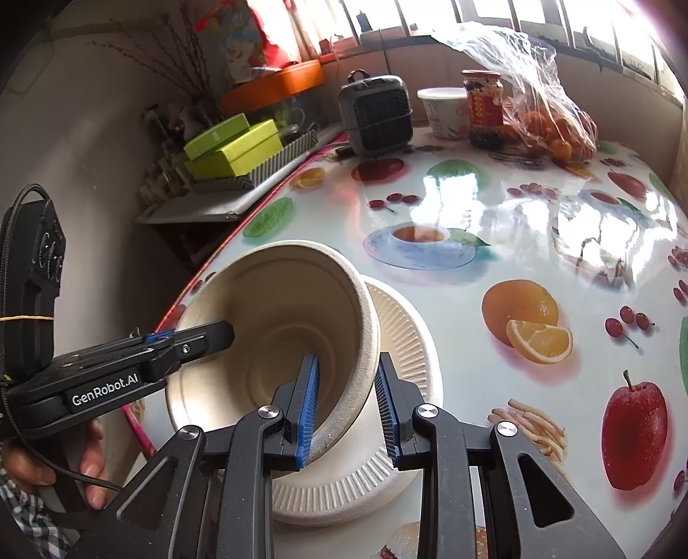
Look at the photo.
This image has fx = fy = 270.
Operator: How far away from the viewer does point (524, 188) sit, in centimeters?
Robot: It's about 25.4 centimeters away.
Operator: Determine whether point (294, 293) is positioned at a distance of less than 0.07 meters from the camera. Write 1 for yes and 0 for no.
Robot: 0
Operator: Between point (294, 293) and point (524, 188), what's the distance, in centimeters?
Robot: That's roughly 30.0 centimeters.
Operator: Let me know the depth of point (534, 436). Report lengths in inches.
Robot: Approximately 4.4 inches.
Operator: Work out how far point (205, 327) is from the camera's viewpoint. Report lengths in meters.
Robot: Its depth is about 0.140 meters.
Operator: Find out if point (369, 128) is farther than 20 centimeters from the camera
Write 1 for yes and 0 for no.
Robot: 1
